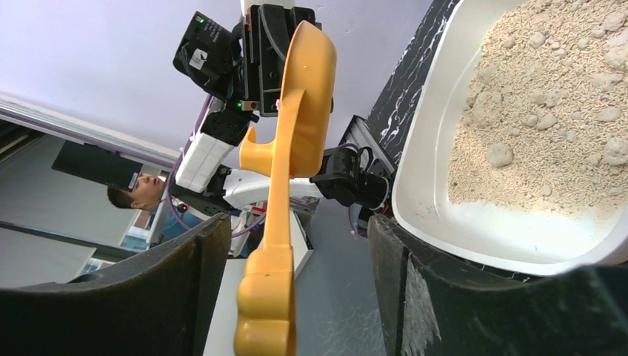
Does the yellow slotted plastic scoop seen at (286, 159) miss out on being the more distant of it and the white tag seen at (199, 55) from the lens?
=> yes
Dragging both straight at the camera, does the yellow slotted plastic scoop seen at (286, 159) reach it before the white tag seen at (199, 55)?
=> yes
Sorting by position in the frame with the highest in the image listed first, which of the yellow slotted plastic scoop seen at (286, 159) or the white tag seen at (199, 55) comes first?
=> the white tag
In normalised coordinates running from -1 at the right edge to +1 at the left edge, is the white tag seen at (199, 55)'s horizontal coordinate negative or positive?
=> positive
